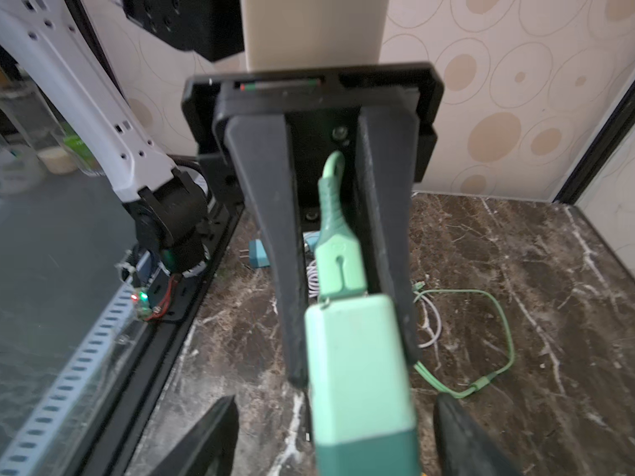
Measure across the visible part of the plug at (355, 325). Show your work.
Physical span ≈ 2.5 cm
Edges: (305, 331), (396, 321)
Apparent span = √((396 - 305)² + (331 - 321)²) = 92 px
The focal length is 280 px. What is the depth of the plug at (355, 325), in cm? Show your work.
Distance = focal length · physical span / apparent span = 280 · 2.5 / 92 = 7.6 cm
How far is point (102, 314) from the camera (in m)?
0.398
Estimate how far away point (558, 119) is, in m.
0.572
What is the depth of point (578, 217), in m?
0.592
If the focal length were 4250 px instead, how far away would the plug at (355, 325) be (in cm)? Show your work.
Distance = focal length · physical span / apparent span = 4250 · 2.5 / 92 = 115.5 cm
